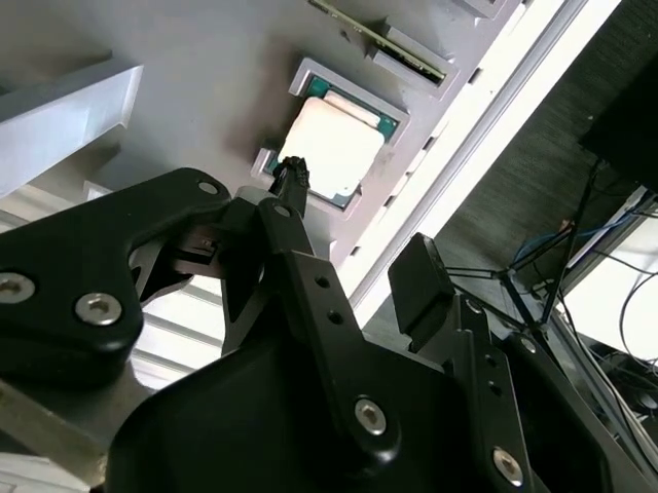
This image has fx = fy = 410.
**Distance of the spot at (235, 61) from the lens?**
Seen from the camera, the spot at (235, 61) lies at a depth of 7.6 inches.

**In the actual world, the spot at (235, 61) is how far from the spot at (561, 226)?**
The segment joining the spot at (235, 61) and the spot at (561, 226) has a length of 49.7 inches.

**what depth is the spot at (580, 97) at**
The scene depth at the spot at (580, 97) is 39.7 inches.

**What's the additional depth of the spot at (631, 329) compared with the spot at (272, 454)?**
The spot at (631, 329) is farther from the camera than the spot at (272, 454) by 47.7 inches.

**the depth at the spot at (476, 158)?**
The spot at (476, 158) lies at roughly 8.8 inches from the camera.

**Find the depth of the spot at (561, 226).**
The spot at (561, 226) has a depth from the camera of 47.6 inches.

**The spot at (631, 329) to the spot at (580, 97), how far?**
The distance from the spot at (631, 329) to the spot at (580, 97) is 30.1 inches.

